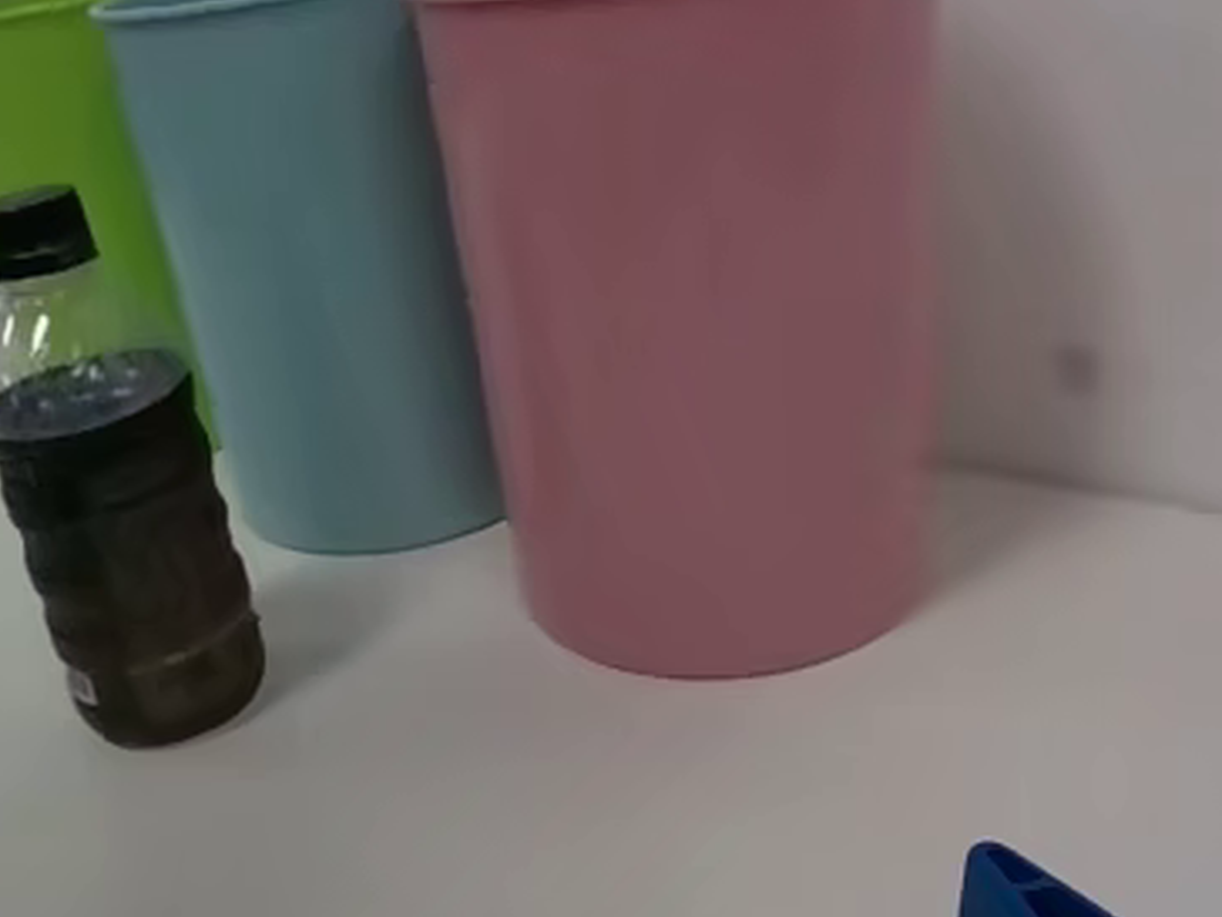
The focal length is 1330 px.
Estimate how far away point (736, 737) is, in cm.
41.2
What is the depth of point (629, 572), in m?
0.43
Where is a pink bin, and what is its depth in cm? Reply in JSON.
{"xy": [696, 226], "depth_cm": 37.0}
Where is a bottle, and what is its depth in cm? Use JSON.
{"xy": [95, 441], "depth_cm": 39.7}
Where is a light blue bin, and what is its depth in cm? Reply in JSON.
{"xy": [293, 159], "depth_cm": 47.1}
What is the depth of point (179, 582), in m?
0.43
